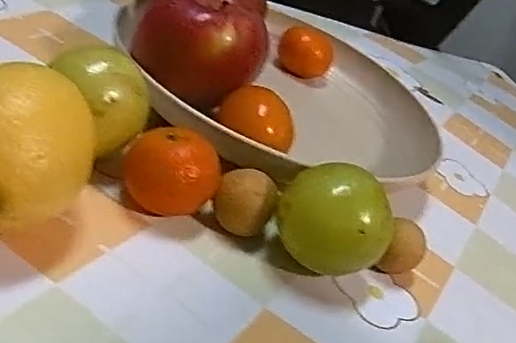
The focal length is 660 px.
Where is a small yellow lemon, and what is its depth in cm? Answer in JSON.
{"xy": [11, 150], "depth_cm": 19.4}
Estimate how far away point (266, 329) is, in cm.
23.6
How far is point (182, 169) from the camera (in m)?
0.248
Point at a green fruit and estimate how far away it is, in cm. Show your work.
Position in the image: (332, 218)
Edge pixels: (317, 166), (351, 273)
Apparent span = sqrt((351 - 317)^2 + (273 - 166)^2) = 112 px
Physical span: about 4.4 cm
Distance from the camera = focal length * physical span / apparent span = 660 * 4.4 / 112 = 25.9 cm
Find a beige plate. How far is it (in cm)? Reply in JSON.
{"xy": [356, 114], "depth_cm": 38.8}
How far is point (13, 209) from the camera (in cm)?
19.9
